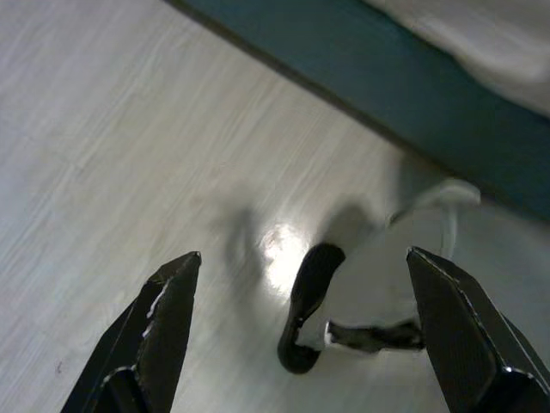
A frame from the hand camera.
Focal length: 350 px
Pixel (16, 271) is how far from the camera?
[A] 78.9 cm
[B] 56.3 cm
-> B
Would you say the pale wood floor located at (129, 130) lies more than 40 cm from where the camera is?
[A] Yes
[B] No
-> A
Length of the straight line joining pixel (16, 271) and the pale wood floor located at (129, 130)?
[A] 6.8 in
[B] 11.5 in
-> B
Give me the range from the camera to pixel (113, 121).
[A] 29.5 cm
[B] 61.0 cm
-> B
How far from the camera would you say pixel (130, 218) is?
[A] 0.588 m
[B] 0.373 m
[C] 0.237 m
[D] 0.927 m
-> A
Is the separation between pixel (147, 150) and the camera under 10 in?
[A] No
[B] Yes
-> A
